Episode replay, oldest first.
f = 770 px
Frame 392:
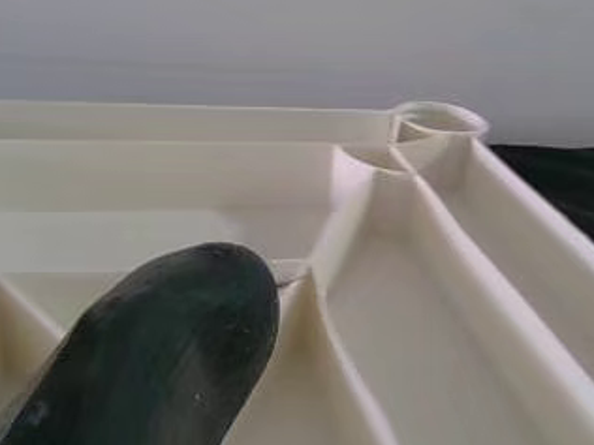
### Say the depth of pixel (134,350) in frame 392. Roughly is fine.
0.07m

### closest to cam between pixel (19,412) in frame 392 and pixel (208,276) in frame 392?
pixel (19,412) in frame 392

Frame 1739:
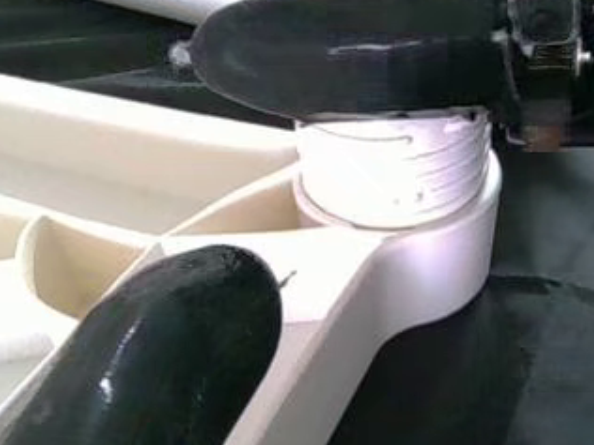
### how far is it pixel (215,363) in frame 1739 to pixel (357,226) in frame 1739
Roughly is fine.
0.11m

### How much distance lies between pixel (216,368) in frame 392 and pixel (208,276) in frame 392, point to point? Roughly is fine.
0.01m

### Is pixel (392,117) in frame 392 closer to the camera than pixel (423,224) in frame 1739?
no

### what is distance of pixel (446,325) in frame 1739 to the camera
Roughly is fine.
0.21m

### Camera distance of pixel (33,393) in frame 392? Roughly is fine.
0.07m

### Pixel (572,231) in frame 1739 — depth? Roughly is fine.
0.24m

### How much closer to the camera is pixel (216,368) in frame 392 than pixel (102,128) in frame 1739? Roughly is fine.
0.17m

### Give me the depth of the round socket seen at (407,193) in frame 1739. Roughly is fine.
0.18m

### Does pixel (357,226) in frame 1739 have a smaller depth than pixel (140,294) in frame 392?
no

